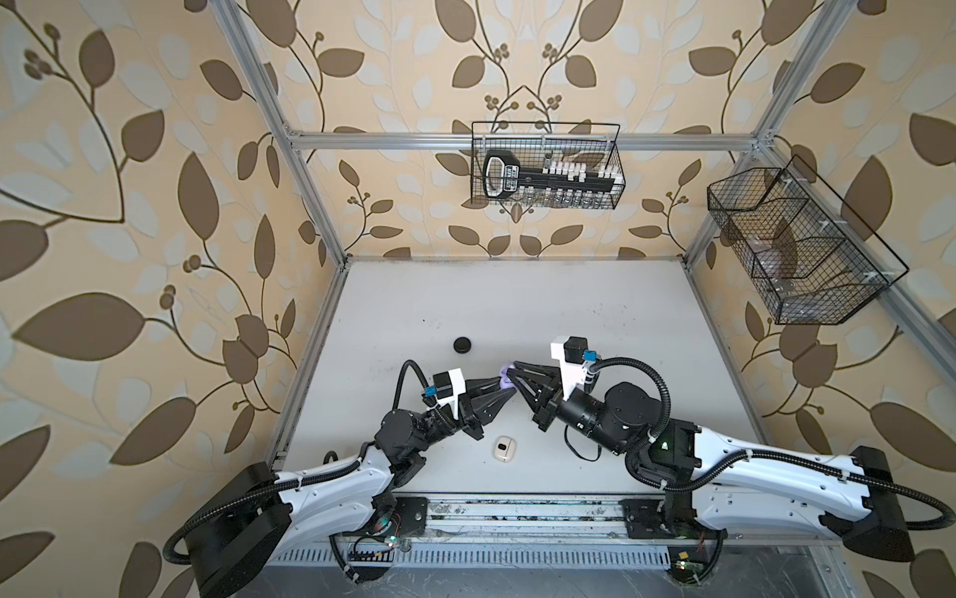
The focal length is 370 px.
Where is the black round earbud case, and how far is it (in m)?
(462, 345), 1.010 m
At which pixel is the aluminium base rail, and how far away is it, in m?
(441, 516), 0.761 m
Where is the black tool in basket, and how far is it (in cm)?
(503, 177), 85.2 cm
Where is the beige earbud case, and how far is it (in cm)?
(504, 449), 81.8 cm
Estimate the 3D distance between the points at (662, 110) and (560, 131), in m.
0.245
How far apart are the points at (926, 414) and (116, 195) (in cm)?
128.5
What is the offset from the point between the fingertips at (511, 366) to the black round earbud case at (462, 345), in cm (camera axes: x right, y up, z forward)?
-11.4, -1.8, 40.1
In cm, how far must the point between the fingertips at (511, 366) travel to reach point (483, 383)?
6.4
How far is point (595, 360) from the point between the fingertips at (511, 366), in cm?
15.1
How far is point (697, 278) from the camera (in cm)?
123.2
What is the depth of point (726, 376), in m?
0.961
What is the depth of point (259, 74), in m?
0.815
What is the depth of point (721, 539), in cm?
71.7
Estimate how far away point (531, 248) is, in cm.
123.8
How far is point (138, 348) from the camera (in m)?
0.558
